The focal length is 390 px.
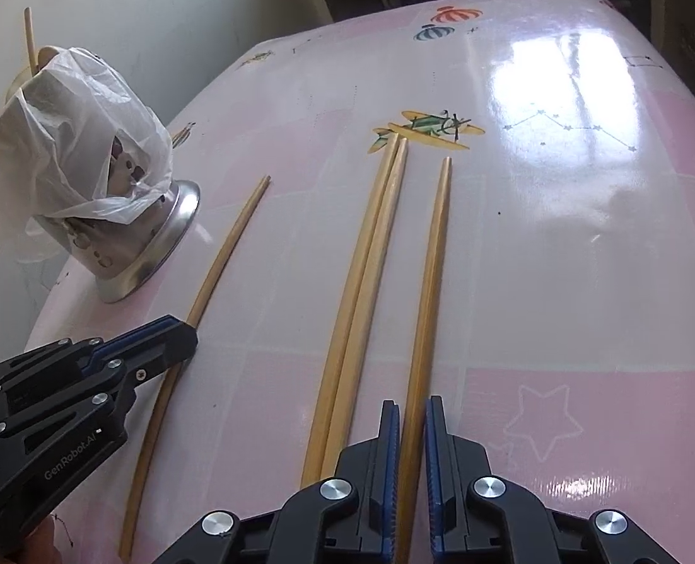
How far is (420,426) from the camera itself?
0.123 metres

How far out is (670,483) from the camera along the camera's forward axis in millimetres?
74

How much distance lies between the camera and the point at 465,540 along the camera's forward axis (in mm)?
61

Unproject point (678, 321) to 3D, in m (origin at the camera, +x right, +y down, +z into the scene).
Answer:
(0.117, 0.011, 0.101)

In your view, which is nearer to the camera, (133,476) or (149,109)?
(133,476)

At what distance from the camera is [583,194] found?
15.0cm

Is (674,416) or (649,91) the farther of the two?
(649,91)

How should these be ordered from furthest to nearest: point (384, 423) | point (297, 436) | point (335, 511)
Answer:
point (297, 436) > point (384, 423) > point (335, 511)

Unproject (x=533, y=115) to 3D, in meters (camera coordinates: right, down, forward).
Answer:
(0.106, -0.104, 0.198)

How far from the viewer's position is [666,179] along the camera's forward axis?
0.135 m

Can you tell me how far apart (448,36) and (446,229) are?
272 millimetres

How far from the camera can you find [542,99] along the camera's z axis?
8.07 inches

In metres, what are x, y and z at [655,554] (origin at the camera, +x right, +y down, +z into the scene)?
(0.054, 0.050, 0.040)

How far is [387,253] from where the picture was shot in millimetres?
174

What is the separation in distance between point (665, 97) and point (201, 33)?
93.8 cm

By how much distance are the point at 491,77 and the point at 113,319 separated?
1.059 ft

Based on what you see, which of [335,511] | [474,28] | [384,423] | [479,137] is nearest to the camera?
[335,511]

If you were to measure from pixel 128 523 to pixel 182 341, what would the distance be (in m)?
0.100

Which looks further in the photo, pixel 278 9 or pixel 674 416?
pixel 278 9

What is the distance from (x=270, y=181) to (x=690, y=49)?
0.815 metres

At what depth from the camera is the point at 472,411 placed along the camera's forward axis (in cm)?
11.8

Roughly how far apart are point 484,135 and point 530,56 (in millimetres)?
125

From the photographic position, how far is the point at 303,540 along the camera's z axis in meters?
0.062
